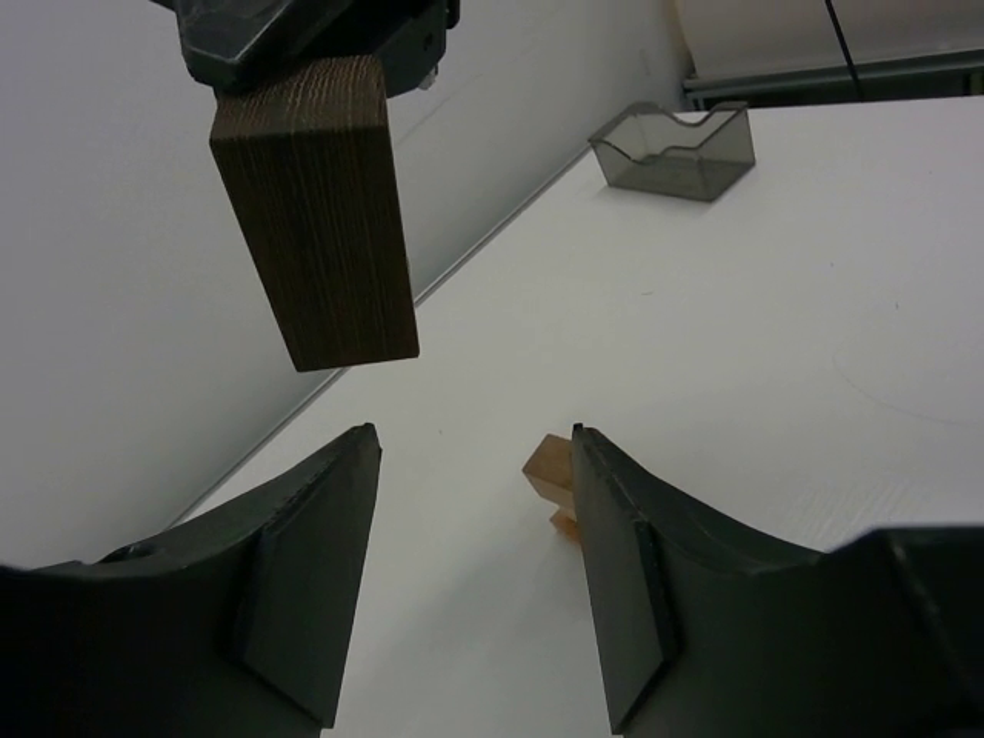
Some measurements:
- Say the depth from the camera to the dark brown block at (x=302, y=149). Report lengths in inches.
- The depth is 4.0 in.
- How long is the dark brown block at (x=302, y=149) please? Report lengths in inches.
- Around 2.4 in, longest side.
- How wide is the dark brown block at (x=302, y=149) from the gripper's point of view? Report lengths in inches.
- I'd estimate 1.2 in.
